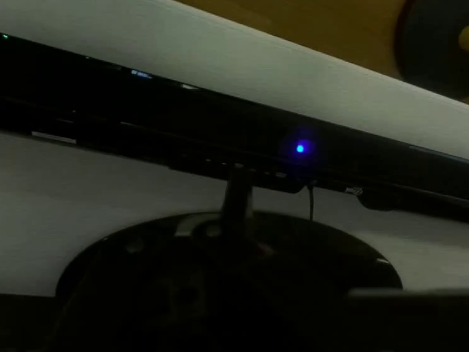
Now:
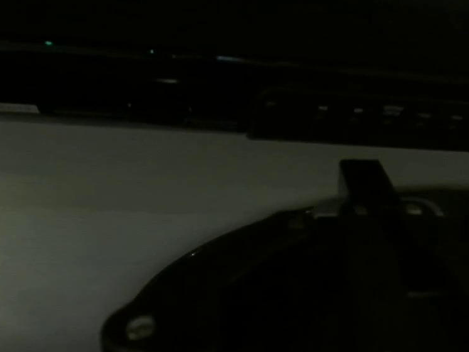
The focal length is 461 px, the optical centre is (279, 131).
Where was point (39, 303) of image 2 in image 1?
[5, 256]
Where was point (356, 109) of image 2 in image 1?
[222, 162]
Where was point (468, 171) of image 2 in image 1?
[284, 205]
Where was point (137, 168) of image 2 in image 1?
[93, 177]
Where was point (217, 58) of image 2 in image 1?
[164, 131]
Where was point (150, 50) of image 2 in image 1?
[134, 123]
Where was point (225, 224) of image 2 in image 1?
[139, 218]
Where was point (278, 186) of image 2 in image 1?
[175, 199]
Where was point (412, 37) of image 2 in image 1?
[252, 134]
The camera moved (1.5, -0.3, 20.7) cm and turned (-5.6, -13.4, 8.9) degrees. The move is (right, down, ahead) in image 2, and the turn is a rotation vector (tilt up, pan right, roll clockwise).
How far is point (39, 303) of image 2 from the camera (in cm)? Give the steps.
In image 1: (5, 256)
Lens distortion: small
With the camera's turn undone = (5, 256) rotated by (5.6, 13.4, -8.9) degrees = (155, 227)
Parallax in x = 155 - 39 = 116 px
Pixels from centre = 155 - 279 = -124 px
Depth = (focal length · move right - pixels from centre · move ahead) / parallax = (461 · 1.5 - (-124) · 20.7) / 116 = (691.5 - (-2566.8)) / 116 = 3258.3 / 116 = 28.1 cm
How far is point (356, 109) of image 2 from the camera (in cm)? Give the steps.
In image 1: (222, 162)
Lens distortion: small
With the camera's turn undone = (222, 162) rotated by (5.6, 13.4, -8.9) degrees = (332, 117)
Parallax in x = 332 - 356 = -24 px
Pixels from centre = 332 - 279 = 53 px
Depth = (focal length · move right - pixels from centre · move ahead) / parallax = (461 · 1.5 - 53 · 20.7) / (-24) = (691.5 - 1097.1) / (-24) = -405.6 / (-24) = 16.9 cm
